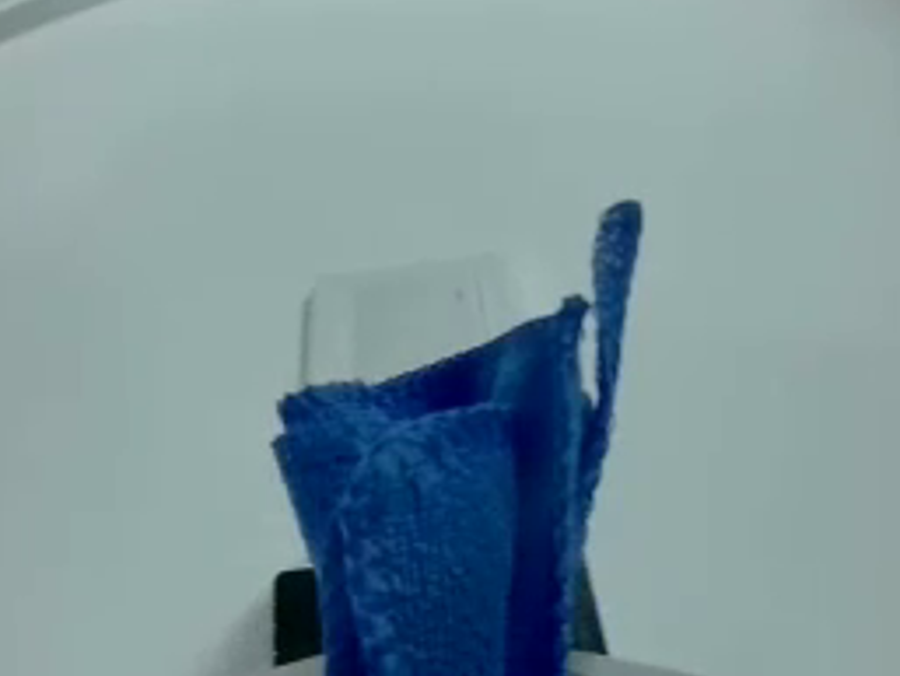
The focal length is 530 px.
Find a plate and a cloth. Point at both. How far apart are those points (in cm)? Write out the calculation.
Plate: at (407, 320), depth: about 19.3 cm
Cloth: at (453, 628), depth: about 6.6 cm
Offset across the image: about 6.2 cm
Depth offset = 19.3 - 6.6 = 12.7 cm
Distance = sqrt(offset across the image^2 + depth offset^2) = sqrt(6.2^2 + 12.7^2) = 14.1 cm
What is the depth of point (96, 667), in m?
0.127
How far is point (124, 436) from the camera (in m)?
0.174
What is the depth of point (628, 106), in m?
0.302
